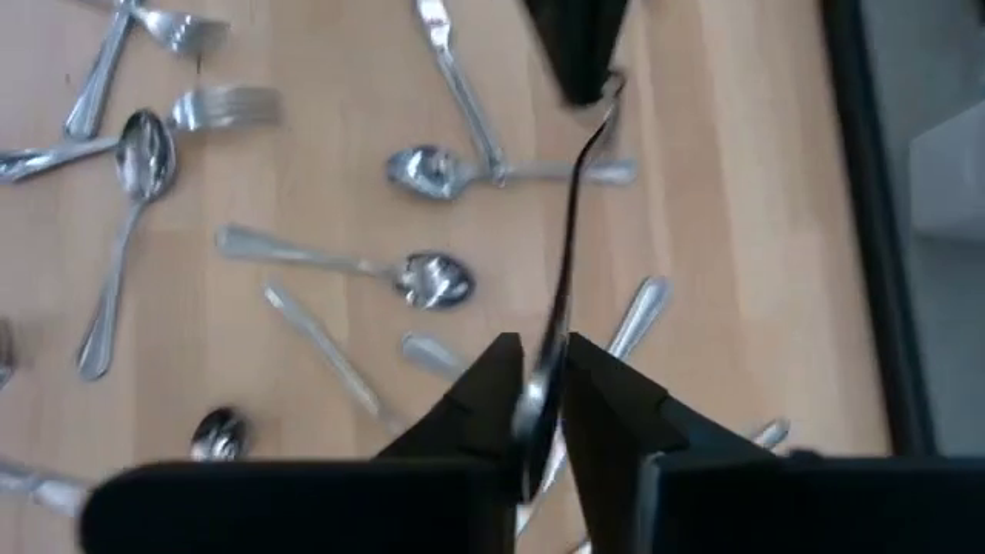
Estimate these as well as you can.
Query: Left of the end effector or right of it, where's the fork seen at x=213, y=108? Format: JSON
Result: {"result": "left"}
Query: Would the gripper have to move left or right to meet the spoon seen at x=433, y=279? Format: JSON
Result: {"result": "left"}
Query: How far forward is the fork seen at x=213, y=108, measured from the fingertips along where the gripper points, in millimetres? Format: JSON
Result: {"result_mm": 264}
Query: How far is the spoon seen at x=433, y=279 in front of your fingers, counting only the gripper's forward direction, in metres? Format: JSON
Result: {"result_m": 0.21}
